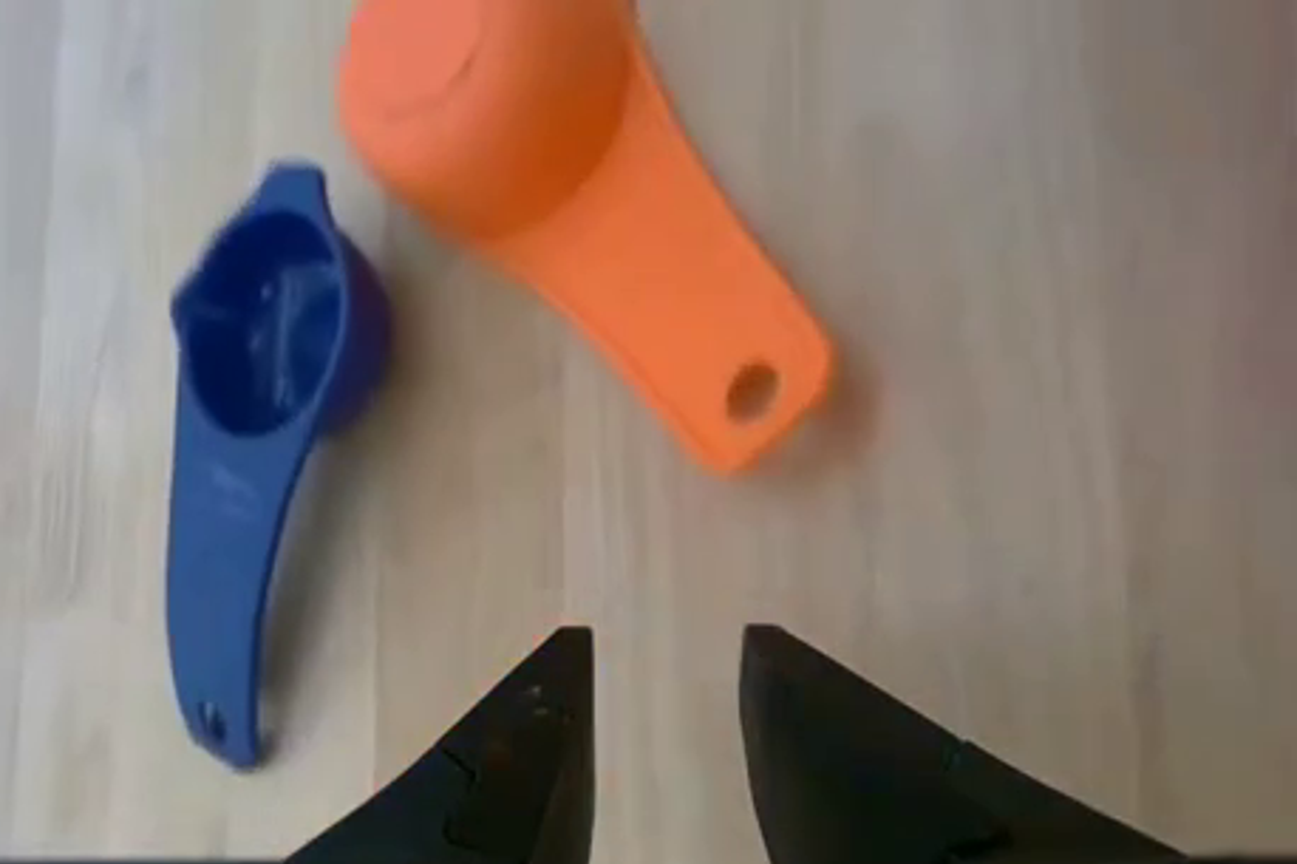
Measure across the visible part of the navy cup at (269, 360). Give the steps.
Real size ≈ 11.6 cm
Endpoints: (172, 671), (325, 184)
Size in pixels = √((325 − 172)² + (671 − 184)²) = 510 px
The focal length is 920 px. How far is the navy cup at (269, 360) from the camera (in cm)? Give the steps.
Distance = focal length × real size / size in pixels = 920 × 11.6 / 510 = 20.9 cm
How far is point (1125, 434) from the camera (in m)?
0.131
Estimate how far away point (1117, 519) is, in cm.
13.0
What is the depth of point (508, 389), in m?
0.188
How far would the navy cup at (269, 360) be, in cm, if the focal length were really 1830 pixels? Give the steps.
Distance = focal length × real size / size in pixels = 1830 × 11.6 / 510 = 41.6 cm
